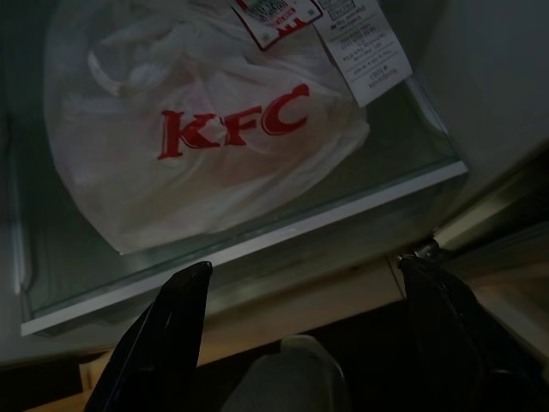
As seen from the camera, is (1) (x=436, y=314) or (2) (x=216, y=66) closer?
(1) (x=436, y=314)

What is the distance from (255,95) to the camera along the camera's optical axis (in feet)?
0.811

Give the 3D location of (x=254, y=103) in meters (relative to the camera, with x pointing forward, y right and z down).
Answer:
(0.247, -0.014, -0.072)

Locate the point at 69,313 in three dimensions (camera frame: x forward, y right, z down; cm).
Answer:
(31.5, -18.7, 10.0)

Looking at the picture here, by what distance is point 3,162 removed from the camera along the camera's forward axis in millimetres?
371

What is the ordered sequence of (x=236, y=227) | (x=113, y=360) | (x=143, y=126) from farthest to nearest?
1. (x=236, y=227)
2. (x=143, y=126)
3. (x=113, y=360)

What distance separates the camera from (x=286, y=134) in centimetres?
25.9

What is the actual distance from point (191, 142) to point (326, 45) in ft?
0.409

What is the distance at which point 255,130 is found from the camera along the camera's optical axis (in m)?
0.253

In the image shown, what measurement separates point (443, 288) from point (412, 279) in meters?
0.019

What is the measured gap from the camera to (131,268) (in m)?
0.322

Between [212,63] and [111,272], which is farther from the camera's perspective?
[111,272]

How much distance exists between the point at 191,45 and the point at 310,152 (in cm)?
11.6

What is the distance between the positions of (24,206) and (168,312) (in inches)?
14.52

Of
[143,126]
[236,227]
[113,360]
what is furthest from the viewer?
[236,227]

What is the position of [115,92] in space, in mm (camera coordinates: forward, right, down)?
(234, -108, -76)

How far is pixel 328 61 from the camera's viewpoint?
0.259 metres

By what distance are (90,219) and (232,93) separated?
0.155 metres

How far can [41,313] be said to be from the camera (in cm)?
32.7

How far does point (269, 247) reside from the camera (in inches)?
12.46

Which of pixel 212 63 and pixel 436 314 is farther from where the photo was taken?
pixel 212 63

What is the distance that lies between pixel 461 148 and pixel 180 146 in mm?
234

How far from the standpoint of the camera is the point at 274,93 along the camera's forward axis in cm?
24.9
